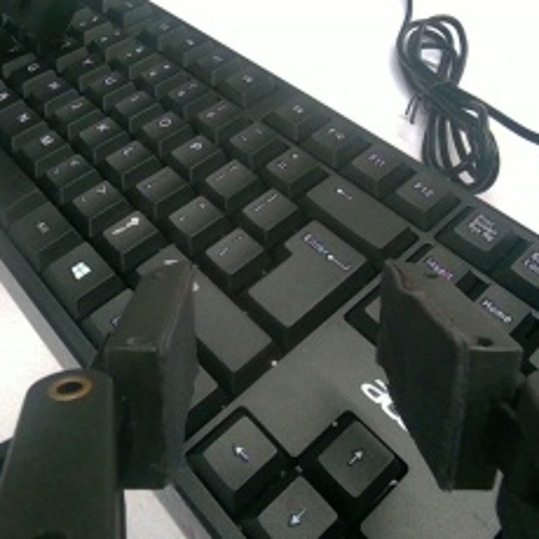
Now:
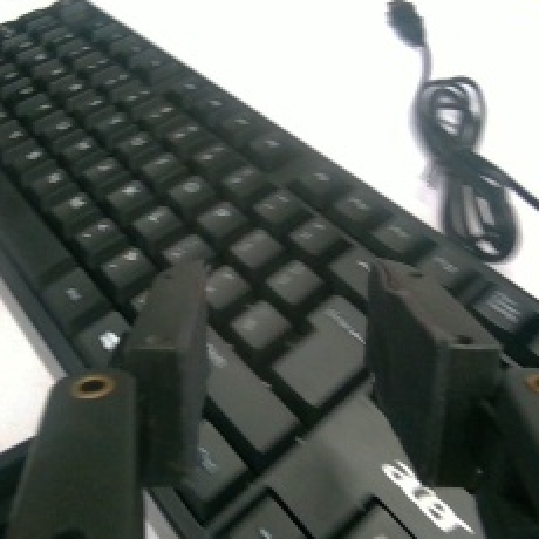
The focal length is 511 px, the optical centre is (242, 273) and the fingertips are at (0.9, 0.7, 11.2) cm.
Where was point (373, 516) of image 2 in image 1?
[351, 432]
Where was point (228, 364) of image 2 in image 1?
[202, 289]
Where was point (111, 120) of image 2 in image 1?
[83, 61]
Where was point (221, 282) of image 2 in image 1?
[194, 213]
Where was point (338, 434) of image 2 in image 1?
[316, 357]
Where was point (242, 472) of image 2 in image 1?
[214, 390]
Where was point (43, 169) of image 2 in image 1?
[12, 110]
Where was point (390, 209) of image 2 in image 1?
[367, 139]
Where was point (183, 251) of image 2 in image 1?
[155, 184]
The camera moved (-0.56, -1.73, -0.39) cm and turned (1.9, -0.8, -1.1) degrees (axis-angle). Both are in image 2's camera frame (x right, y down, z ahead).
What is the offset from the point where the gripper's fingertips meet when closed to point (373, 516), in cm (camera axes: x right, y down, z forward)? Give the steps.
Match in image 1: (351, 432)
Lens distortion: small
Without the rotation = (351, 432) rotated by (-1.9, 0.8, 1.1) degrees = (356, 453)
Disparity in y = 453 - 516 = -63 px
Pixels from centre = 453 - 273 = 180 px
Depth = (focal length * move down - pixels from centre * move ahead) / disparity = (511 * (-1.73) - 180 * (-0.39)) / (-63) = (-884.03 - (-70.2)) / (-63) = -813.83 / (-63) = 12.9 cm
Right of the camera = (x - centre x) * depth / focal length = (373 - 242) * 12.9 / 511 = 3.3 cm
Down from the camera = (y - centre y) * depth / focal length = (516 - 273) * 12.9 / 511 = 6.1 cm
Offset = (right, down, depth) - fingertips = (3.3, 6.1, 12.9) - (0.9, 0.7, 11.2) = (2.4, 5.4, 1.7) cm
Between the fingers? no
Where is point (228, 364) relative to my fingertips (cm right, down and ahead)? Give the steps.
Match in image 1: (202, 289)
Lens distortion: small
Without the rotation = (202, 289) rotated by (-1.9, 0.8, 1.1) degrees = (209, 305)
Disparity in y = 305 - 364 = -59 px
Pixels from centre = 305 - 273 = 32 px
Depth = (focal length * move down - pixels from centre * move ahead) / disparity = (511 * (-1.73) - 32 * (-0.39)) / (-59) = (-884.03 - (-12.48)) / (-59) = -871.55 / (-59) = 14.8 cm
Right of the camera = (x - centre x) * depth / focal length = (228 - 242) * 14.8 / 511 = -0.4 cm
Down from the camera = (y - centre y) * depth / focal length = (364 - 273) * 14.8 / 511 = 2.6 cm
Offset = (right, down, depth) - fingertips = (-0.4, 2.6, 14.8) - (0.9, 0.7, 11.2) = (-1.3, 1.9, 3.6) cm
Between the fingers? no
